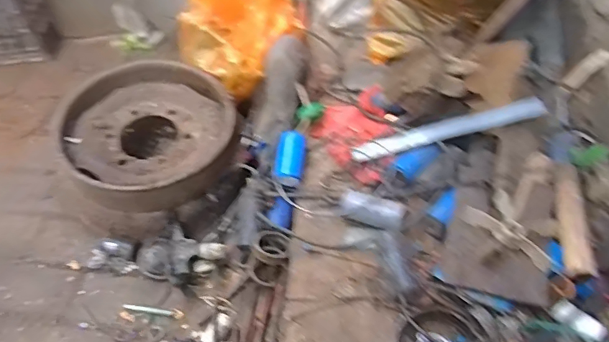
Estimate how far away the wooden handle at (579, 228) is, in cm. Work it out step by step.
Edges: (558, 163), (582, 278)
Actual span ~ 18.2 cm
Span in pixels = sqrt((582 - 558)**2 + (278 - 163)**2) = 117 px
Focal length ~ 490 px
Depth = focal length * actual span / span in pixels = 490 * 18.2 / 117 = 76.2 cm
